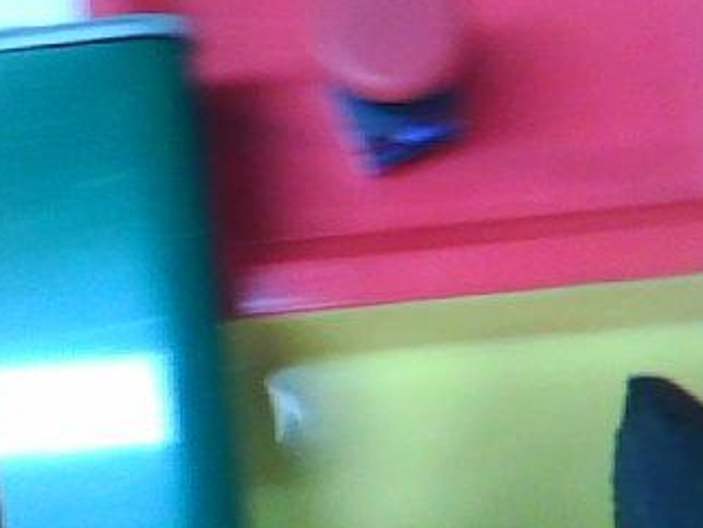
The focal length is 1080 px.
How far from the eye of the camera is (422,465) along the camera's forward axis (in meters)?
0.318

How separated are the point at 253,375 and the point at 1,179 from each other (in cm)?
10.0

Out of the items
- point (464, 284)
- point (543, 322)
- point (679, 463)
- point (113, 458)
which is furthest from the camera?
point (543, 322)

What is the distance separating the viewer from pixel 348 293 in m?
0.293

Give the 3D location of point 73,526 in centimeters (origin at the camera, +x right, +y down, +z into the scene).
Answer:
(-6.3, 5.9, 24.8)

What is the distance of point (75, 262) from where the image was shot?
0.831 feet

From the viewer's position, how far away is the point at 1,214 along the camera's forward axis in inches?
10.01

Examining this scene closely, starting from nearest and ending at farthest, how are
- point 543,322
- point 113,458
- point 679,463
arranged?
point 679,463 → point 113,458 → point 543,322

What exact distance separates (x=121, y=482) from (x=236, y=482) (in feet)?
0.085

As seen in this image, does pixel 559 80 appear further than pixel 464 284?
Yes

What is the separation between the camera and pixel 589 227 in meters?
0.299

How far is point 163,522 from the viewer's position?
24.8 cm

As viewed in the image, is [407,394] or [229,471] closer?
[229,471]

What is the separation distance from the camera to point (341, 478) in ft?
1.041

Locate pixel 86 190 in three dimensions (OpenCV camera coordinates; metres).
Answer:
(-0.063, -0.017, 0.255)

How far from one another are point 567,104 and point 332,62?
10.5 centimetres

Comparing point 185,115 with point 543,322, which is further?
point 543,322

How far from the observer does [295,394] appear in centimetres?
31.9

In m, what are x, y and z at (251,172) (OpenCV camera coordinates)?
(-0.030, -0.028, 0.326)

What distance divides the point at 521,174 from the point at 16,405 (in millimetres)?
160

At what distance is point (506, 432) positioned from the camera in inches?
12.54

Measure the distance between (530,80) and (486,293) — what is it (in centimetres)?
7.6
